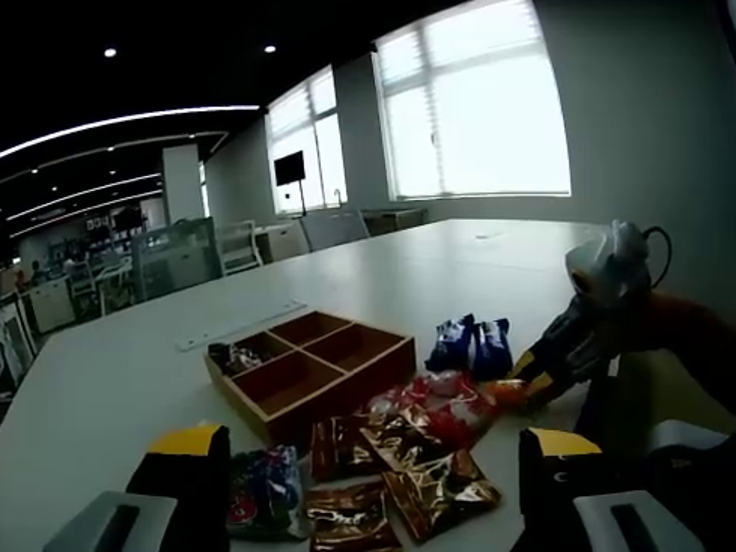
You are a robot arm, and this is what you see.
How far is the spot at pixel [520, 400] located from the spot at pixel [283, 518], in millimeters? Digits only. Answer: 231
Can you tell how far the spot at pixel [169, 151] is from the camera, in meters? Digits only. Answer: 4.423
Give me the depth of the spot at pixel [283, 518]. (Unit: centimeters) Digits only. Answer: 17.1
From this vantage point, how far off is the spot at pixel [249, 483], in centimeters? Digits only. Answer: 19.7
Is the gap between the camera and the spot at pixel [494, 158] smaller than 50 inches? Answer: Nope
